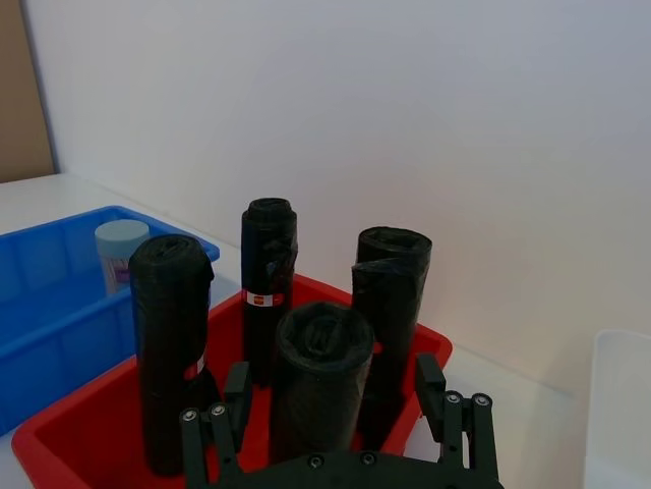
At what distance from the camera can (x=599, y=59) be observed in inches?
11.21

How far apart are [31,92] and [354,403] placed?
0.814 meters

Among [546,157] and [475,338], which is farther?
[475,338]

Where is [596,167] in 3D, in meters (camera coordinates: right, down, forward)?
(0.210, -0.060, 0.306)

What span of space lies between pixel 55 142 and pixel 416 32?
2.312 feet

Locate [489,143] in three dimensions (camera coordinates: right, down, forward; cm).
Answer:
(14.3, -8.7, 34.3)

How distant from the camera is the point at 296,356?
0.156 metres

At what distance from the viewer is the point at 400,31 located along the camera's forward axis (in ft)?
1.159

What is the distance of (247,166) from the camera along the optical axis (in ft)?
1.656

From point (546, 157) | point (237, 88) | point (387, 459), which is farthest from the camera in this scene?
point (237, 88)

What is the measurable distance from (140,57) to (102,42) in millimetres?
87

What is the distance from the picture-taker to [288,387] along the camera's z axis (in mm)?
159

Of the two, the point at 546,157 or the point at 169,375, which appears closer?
the point at 169,375

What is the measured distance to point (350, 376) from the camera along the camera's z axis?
0.154 meters

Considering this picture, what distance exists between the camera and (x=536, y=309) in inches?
14.48

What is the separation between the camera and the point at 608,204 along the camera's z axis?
310 mm

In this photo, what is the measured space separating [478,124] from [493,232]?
98mm

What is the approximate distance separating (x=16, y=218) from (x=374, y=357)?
1.927ft

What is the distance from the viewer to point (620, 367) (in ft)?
0.908

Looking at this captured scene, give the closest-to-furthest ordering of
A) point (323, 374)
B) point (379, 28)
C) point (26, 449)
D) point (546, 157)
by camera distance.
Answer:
1. point (323, 374)
2. point (26, 449)
3. point (546, 157)
4. point (379, 28)

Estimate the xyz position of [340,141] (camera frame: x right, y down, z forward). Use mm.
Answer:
(17, -109, 422)

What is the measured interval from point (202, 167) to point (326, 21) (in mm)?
259

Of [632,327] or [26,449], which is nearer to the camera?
[26,449]
